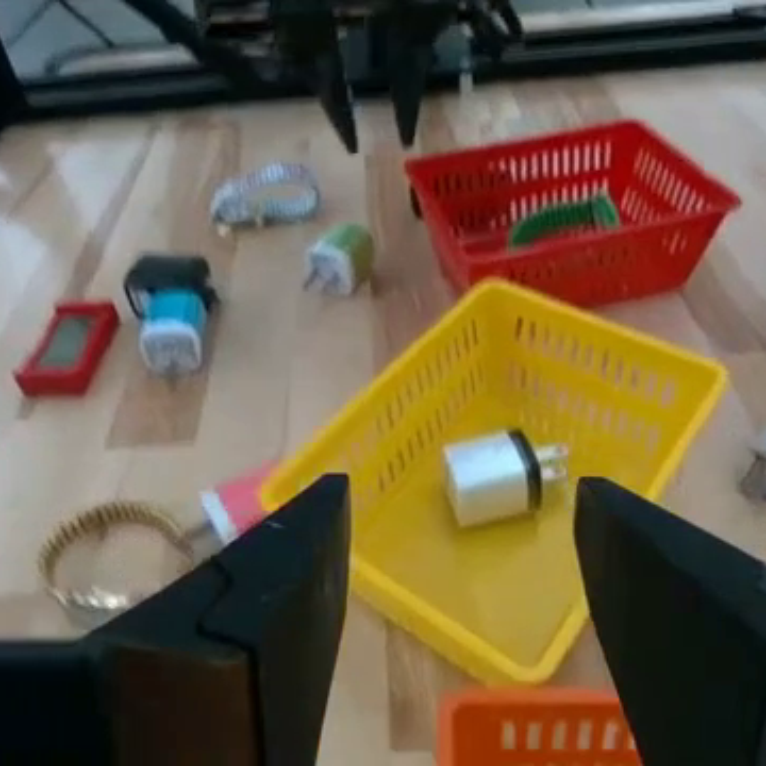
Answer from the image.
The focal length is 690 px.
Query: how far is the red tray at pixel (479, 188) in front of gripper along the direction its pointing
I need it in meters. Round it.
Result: 0.34 meters
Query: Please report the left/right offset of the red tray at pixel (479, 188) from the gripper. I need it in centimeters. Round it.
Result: Right by 4 centimeters
